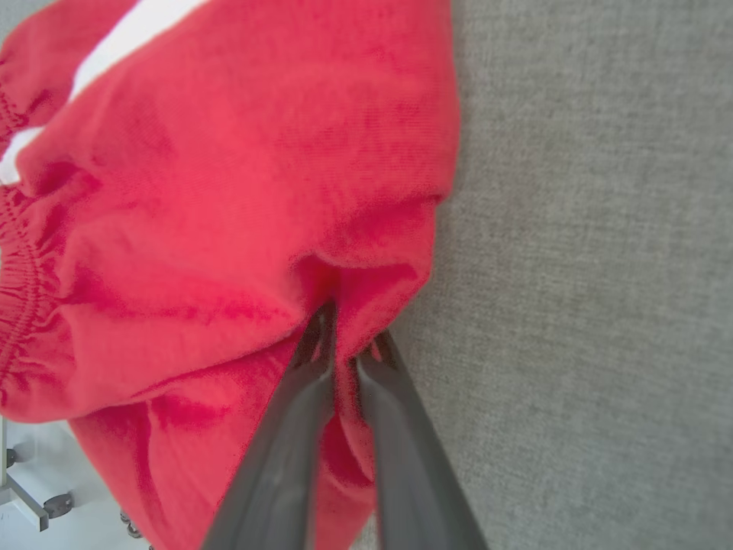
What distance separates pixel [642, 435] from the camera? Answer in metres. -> about 0.07 m
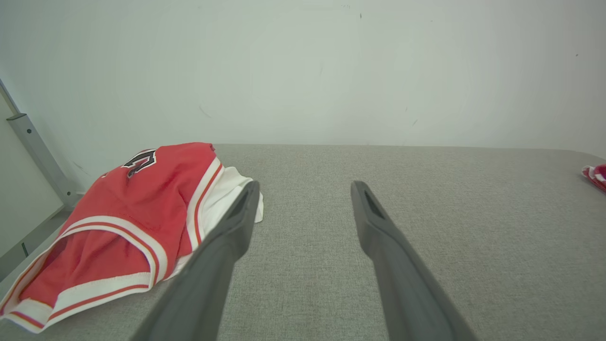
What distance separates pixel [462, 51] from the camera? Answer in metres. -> about 0.52 m
